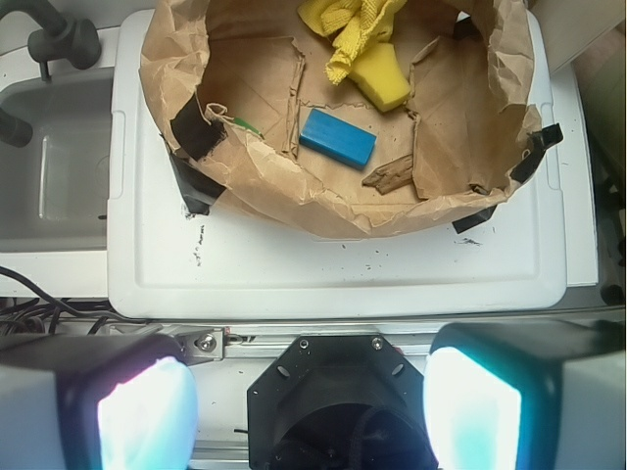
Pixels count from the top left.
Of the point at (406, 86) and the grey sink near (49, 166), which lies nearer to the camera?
point at (406, 86)
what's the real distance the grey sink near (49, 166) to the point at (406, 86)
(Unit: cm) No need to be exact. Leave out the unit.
43
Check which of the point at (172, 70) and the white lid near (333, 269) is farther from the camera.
white lid near (333, 269)
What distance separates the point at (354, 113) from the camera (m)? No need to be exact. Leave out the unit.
0.29
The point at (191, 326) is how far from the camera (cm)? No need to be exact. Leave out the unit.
28
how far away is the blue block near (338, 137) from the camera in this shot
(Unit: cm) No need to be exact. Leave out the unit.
27
